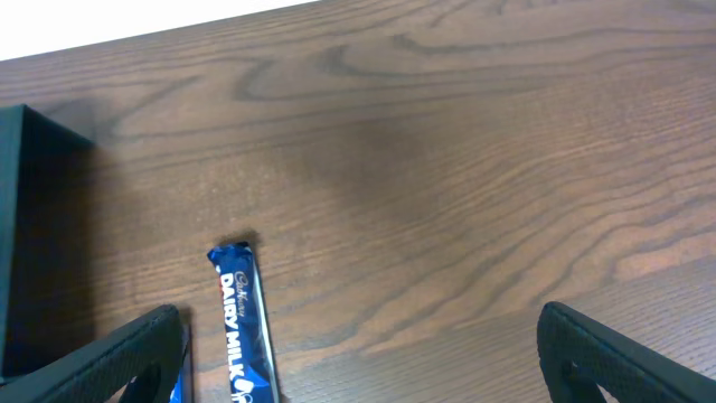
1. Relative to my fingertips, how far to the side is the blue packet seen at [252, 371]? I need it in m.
0.074 meters to the left, roughly.
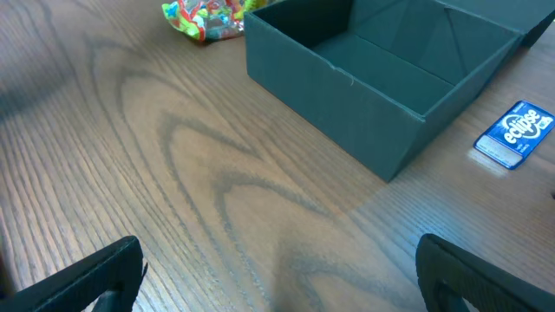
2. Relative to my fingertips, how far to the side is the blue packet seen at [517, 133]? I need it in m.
0.226 meters to the right, roughly.
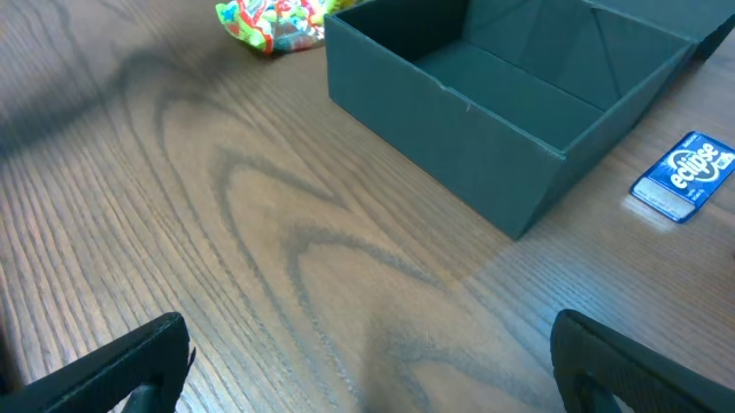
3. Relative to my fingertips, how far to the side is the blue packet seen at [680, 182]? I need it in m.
0.218 meters to the right, roughly.
